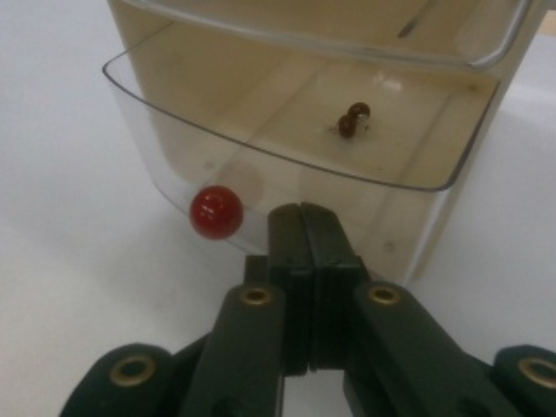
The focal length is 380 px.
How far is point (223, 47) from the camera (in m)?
0.182
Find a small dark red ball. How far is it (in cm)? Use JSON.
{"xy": [216, 209], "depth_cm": 9.5}
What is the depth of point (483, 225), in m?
0.179
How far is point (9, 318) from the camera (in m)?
0.164
